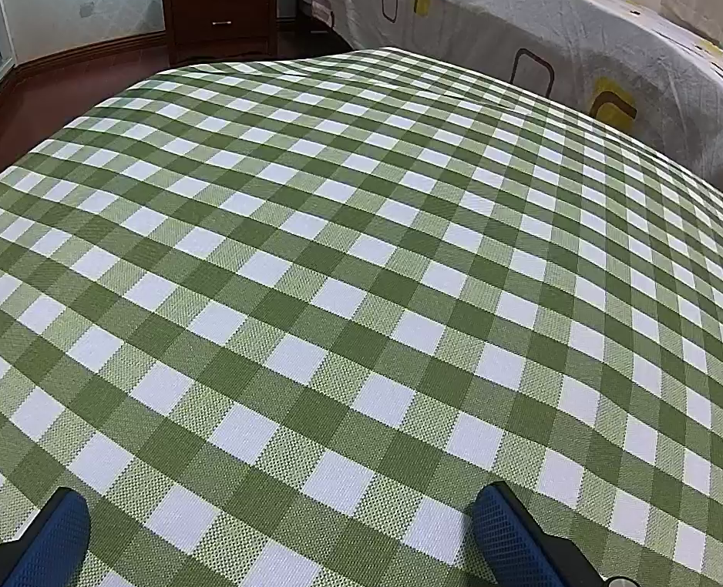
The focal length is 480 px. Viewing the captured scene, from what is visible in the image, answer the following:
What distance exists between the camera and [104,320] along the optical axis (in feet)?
0.456

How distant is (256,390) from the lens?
12.9cm

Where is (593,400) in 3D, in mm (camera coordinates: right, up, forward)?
(79, -32, 142)

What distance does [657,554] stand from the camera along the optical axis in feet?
0.350

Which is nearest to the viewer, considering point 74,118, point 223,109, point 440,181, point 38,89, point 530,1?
point 440,181

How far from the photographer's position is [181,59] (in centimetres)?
168.6

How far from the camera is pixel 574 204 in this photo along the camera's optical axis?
0.228 metres

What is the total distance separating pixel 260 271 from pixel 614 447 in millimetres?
134

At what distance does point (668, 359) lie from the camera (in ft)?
0.533

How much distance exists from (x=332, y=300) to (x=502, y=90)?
1.115ft

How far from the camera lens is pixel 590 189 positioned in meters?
0.244

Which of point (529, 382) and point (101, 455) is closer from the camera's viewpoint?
point (101, 455)

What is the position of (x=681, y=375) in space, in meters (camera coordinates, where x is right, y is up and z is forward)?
(0.132, -0.027, 0.158)

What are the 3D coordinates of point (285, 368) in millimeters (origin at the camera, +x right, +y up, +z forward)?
(-22, -22, 135)

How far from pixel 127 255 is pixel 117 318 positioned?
0.032 meters

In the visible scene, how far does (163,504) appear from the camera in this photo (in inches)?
4.00

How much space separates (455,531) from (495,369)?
0.180 ft

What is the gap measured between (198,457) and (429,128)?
8.64 inches

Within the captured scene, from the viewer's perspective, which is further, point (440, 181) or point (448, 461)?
point (440, 181)

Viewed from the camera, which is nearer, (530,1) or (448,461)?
(448,461)

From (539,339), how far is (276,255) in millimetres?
98

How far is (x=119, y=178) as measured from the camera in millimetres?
195

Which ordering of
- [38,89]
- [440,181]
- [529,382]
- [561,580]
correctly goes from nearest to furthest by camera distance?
[561,580]
[529,382]
[440,181]
[38,89]
